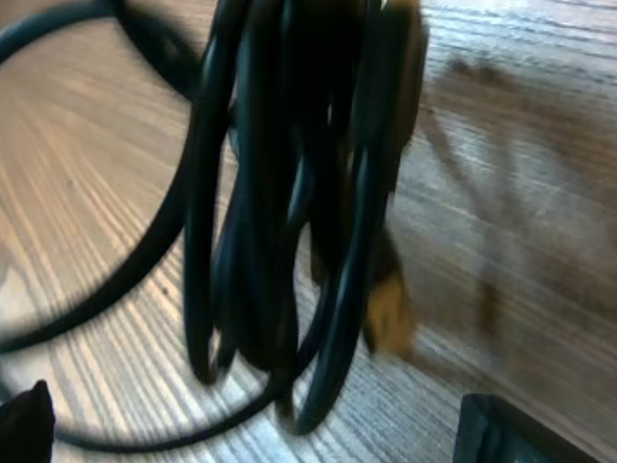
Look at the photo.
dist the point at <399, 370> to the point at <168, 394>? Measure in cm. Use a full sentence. Measured in 3D, the distance from the point at <399, 370> to the point at <168, 394> is 12.3 centimetres.
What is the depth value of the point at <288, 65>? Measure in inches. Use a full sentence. Along the camera's viewing axis, the point at <288, 65> is 3.7 inches out.
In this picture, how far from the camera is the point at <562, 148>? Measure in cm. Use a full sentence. Relative to the camera, the point at <562, 148> sits at a depth of 14.6 centimetres.
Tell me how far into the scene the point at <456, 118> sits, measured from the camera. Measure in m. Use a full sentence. Relative to the camera, the point at <456, 118> sits at a depth of 0.168 metres.
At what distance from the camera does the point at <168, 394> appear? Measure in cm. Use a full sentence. In this image, the depth of the point at <168, 394> is roughly 24.8 centimetres.
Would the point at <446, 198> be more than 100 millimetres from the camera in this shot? Yes.
